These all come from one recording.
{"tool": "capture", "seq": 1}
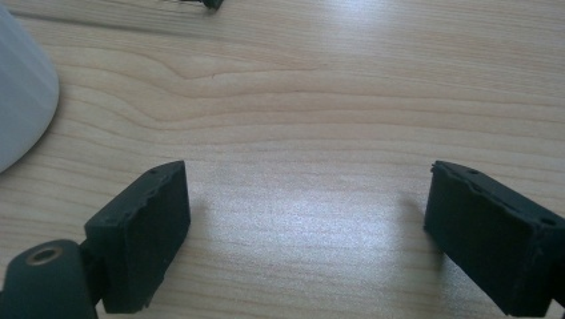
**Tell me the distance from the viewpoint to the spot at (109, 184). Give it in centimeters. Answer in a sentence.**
In camera coordinates, the spot at (109, 184) has a depth of 11.0 cm.

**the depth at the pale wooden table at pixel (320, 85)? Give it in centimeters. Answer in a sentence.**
Looking through the camera, the pale wooden table at pixel (320, 85) is about 13.2 cm away.

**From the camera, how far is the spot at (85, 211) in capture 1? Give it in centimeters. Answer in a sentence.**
The depth at the spot at (85, 211) in capture 1 is 10.5 cm.

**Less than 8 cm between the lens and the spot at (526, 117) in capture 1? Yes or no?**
no

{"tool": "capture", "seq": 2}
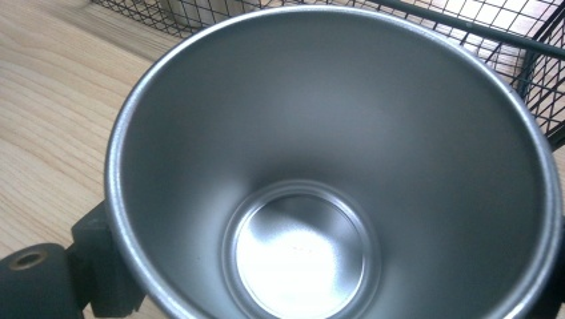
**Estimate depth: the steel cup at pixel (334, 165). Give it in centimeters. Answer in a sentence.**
The depth at the steel cup at pixel (334, 165) is 12.7 cm.

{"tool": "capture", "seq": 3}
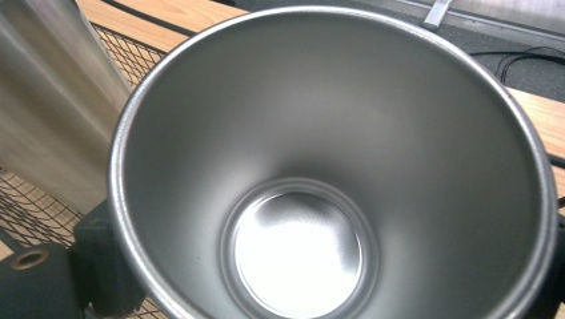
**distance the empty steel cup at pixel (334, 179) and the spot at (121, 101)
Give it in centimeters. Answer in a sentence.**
distance from the empty steel cup at pixel (334, 179) to the spot at (121, 101) is roughly 13.5 cm

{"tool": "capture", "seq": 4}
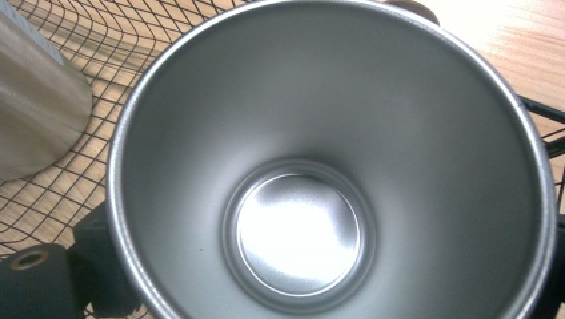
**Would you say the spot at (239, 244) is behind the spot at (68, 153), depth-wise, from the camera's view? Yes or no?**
no

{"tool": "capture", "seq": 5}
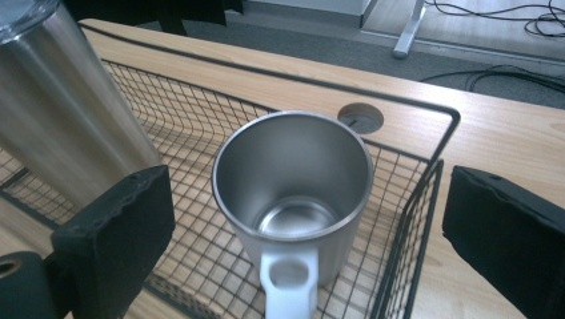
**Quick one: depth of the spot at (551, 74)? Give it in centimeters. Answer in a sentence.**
The range from the camera to the spot at (551, 74) is 128.5 cm.

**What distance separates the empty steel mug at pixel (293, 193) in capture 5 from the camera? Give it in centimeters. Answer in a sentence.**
Relative to the camera, the empty steel mug at pixel (293, 193) in capture 5 sits at a depth of 24.4 cm.

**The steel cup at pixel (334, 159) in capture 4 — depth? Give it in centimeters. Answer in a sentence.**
From the look of it, the steel cup at pixel (334, 159) in capture 4 is 12.7 cm from the camera.

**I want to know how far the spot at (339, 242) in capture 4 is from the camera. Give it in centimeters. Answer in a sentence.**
Relative to the camera, the spot at (339, 242) in capture 4 sits at a depth of 12.4 cm.

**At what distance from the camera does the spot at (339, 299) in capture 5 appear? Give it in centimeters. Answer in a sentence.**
The spot at (339, 299) in capture 5 appears at a camera distance of 20.7 cm.

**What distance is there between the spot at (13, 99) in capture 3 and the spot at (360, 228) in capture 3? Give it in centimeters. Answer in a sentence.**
The spot at (360, 228) in capture 3 lies at a distance from the spot at (13, 99) in capture 3 of about 16.5 cm.

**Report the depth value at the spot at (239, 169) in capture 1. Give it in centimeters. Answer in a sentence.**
The spot at (239, 169) in capture 1 sits 11.3 cm from the camera.

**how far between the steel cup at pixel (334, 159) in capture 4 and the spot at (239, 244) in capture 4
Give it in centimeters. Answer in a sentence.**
Between the steel cup at pixel (334, 159) in capture 4 and the spot at (239, 244) in capture 4, the distance is 5.4 cm.

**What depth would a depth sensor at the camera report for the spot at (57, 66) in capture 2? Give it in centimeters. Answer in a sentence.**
Measured from the camera, the spot at (57, 66) in capture 2 is 22.4 cm away.

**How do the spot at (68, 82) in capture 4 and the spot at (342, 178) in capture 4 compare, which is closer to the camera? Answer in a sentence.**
Of the spot at (342, 178) in capture 4 and the spot at (68, 82) in capture 4, the one nearer the lens is the spot at (342, 178) in capture 4.

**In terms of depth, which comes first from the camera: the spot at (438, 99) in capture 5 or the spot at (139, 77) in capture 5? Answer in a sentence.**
Comparing the spot at (438, 99) in capture 5 with the spot at (139, 77) in capture 5, the nearer to the camera is the spot at (438, 99) in capture 5.

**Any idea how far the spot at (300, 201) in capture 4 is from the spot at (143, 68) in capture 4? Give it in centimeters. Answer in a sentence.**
The Euclidean distance from the spot at (300, 201) in capture 4 to the spot at (143, 68) in capture 4 measures 14.6 cm.

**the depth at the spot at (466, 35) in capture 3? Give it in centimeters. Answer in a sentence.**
Looking through the camera, the spot at (466, 35) in capture 3 is about 131.0 cm away.

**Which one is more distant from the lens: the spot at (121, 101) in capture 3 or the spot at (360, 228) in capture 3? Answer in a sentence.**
Looking at the spot at (121, 101) in capture 3 and the spot at (360, 228) in capture 3, the one further back is the spot at (121, 101) in capture 3.

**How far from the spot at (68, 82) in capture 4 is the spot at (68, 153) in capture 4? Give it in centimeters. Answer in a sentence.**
As the crow flies, the spot at (68, 153) in capture 4 to the spot at (68, 82) in capture 4 is 4.3 cm.

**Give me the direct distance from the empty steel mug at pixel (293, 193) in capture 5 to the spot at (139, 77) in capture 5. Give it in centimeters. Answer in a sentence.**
The empty steel mug at pixel (293, 193) in capture 5 and the spot at (139, 77) in capture 5 sit about 29.8 cm from each other.

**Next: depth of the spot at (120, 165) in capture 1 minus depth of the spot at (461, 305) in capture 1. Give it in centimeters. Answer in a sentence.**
Measured from the camera, the spot at (120, 165) in capture 1 sits behind the spot at (461, 305) in capture 1 by 2.4 cm.

